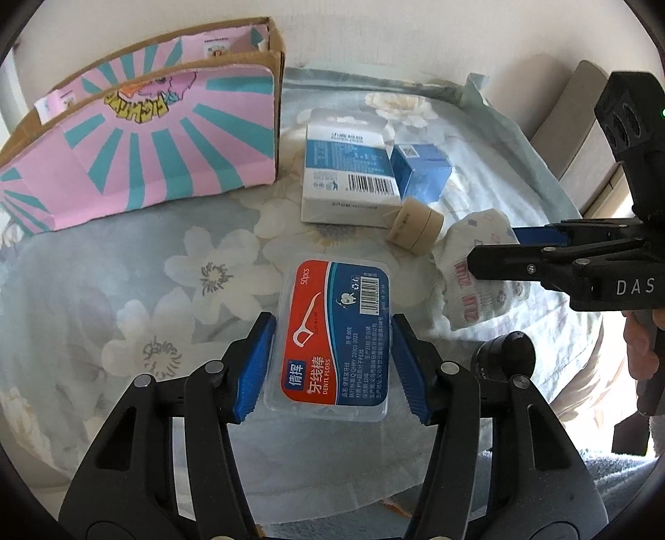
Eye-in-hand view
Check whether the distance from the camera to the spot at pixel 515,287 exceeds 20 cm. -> No.
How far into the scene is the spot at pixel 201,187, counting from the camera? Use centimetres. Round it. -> 17
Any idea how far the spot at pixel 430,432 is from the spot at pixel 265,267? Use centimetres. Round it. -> 15
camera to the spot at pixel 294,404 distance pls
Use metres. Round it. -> 0.10
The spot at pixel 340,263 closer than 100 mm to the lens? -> No.
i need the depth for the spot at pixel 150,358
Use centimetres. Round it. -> 13
